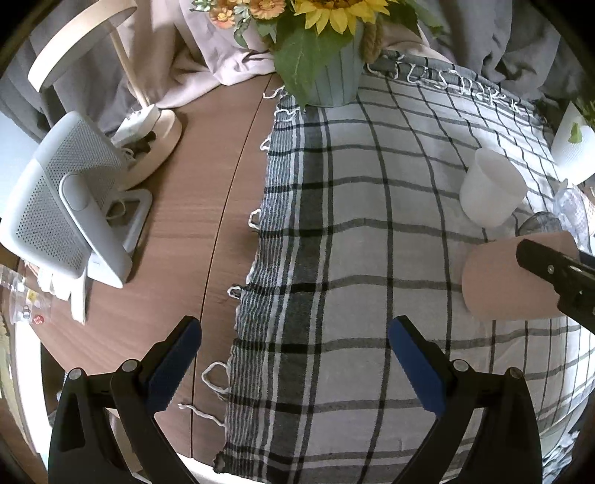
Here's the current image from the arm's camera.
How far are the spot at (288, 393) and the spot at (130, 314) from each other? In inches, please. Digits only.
7.9

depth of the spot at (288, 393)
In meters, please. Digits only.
0.165

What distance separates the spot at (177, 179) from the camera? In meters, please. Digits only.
0.276

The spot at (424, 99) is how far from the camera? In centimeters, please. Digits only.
27.2

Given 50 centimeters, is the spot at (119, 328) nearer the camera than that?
yes

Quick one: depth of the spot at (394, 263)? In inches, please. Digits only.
7.5

